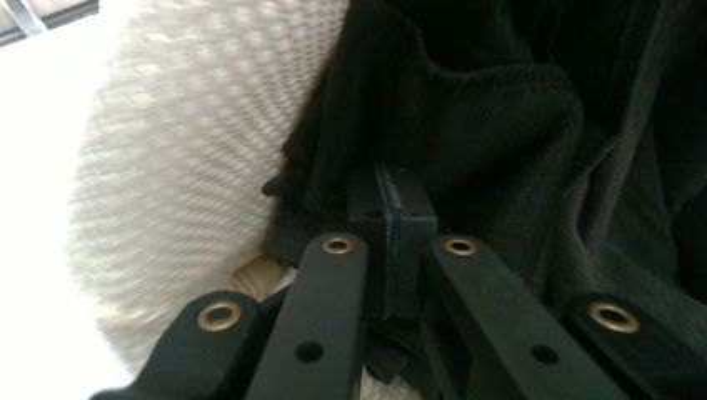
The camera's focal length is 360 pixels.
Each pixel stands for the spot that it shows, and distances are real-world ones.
The direct distance between point (569, 374) and point (572, 357) works out to 0.1 inches.
Point (569, 374) appears at a camera distance of 1.9 inches.
In this photo, of point (329, 372) and point (409, 225), the more distant one is point (409, 225).
Point (572, 357) sits 1.9 inches from the camera.
Point (506, 304) lies at roughly 2.4 inches from the camera.
